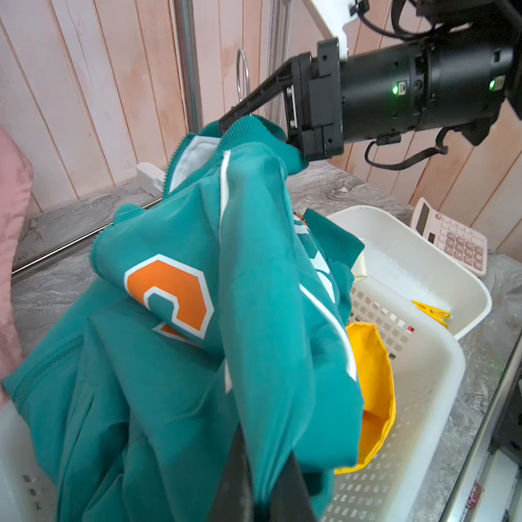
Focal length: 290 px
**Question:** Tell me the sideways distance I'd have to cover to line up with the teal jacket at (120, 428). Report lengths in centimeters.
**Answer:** Left: 8.3cm

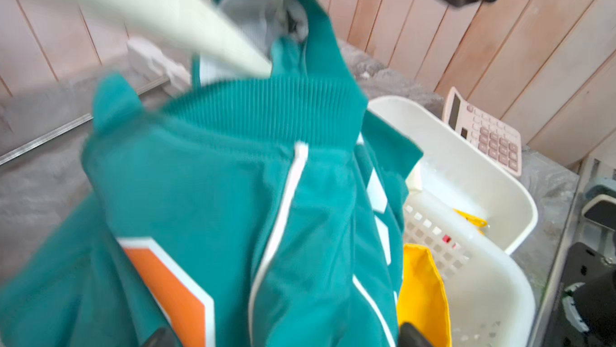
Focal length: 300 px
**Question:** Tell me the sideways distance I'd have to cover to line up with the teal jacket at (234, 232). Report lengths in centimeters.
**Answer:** Left: 2.2cm

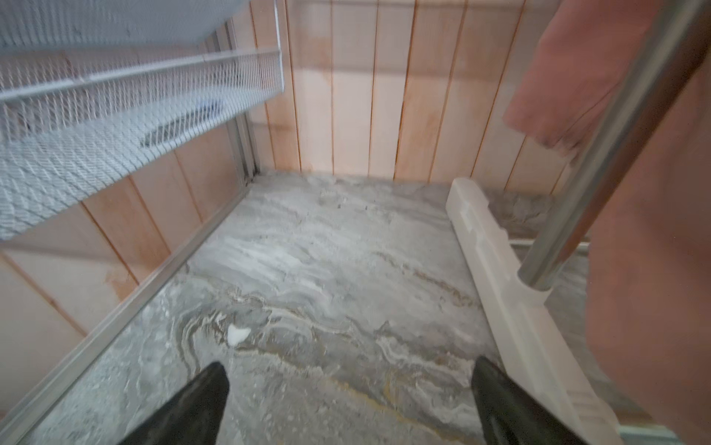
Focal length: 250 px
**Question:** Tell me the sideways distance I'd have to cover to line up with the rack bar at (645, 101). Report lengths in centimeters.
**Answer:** Right: 13.1cm

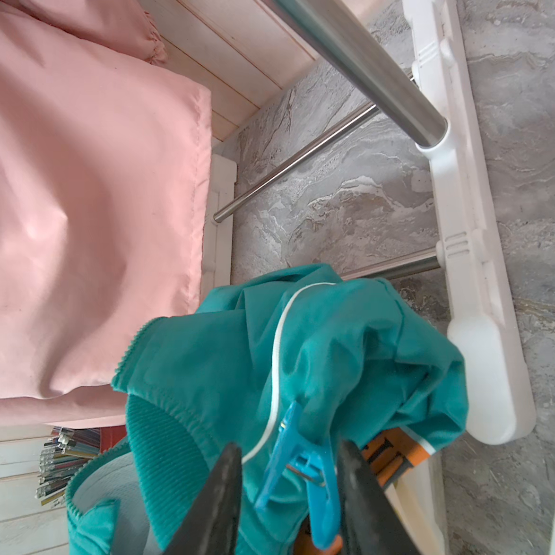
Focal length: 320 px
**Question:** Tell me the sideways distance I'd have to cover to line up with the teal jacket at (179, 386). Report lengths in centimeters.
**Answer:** Left: 5.4cm

